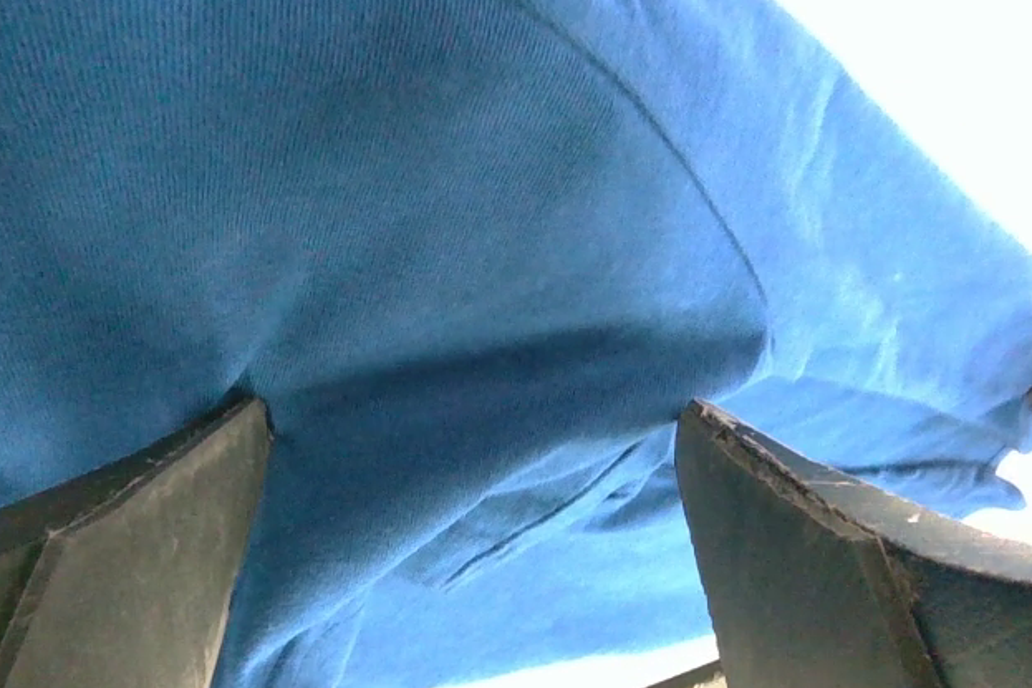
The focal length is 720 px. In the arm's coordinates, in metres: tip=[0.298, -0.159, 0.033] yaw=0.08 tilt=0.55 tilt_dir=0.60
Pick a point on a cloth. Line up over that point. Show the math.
Cloth: at (456, 184)
Where the gripper would land: (436, 386)
Gap right in the picture ≈ 0.004 m
Gap up in the picture ≈ 0.048 m
Picture right, in the arm's axes = (cos(yaw), sin(yaw)) = (cos(0.08), sin(0.08)) = (0.997, 0.080)
Picture up, in the arm's axes = (-sin(yaw), cos(yaw)) = (-0.080, 0.997)
Move = gap right × picture right + gap up × picture up = 0.004 × (0.997, 0.080) + 0.048 × (-0.080, 0.997) = (0.000, 0.048) m
Goal = tip + move = (0.298, -0.159) + (0.000, 0.048) = (0.298, -0.111) m
Length of the move = √(0.000² + 0.048²) = 0.048 m
Lined up to begin with (within 0.02 m)? 0.048 ≥ 0.02, so no
